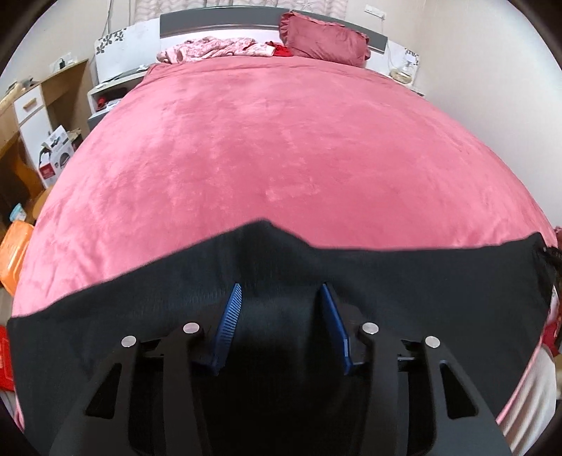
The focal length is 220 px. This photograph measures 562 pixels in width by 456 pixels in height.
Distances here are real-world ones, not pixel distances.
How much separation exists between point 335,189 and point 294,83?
17.11 inches

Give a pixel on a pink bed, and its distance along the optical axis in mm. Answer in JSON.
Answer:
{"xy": [281, 147], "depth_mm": 246}

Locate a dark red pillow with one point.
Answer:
[327,42]

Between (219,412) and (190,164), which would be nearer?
(219,412)

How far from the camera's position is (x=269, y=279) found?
0.391 feet

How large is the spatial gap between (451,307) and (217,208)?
0.21 metres

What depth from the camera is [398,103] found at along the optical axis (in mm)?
557

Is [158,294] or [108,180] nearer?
[158,294]

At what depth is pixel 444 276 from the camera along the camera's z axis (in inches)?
5.20

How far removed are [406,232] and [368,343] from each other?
156 mm

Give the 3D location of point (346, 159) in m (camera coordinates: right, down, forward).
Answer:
(0.079, -0.092, 0.249)

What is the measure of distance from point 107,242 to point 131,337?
13.4 centimetres

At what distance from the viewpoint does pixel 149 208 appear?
0.17 meters

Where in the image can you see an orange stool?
(14,253)

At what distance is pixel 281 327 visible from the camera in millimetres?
105

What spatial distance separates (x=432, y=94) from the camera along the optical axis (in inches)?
53.70

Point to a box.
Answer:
(56, 151)

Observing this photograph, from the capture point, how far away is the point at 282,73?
0.55 metres

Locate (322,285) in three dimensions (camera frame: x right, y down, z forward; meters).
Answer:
(0.022, 0.028, 0.113)

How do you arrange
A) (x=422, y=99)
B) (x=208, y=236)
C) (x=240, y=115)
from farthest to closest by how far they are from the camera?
1. (x=422, y=99)
2. (x=240, y=115)
3. (x=208, y=236)

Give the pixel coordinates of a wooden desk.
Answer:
(32, 116)

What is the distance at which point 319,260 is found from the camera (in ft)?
0.41
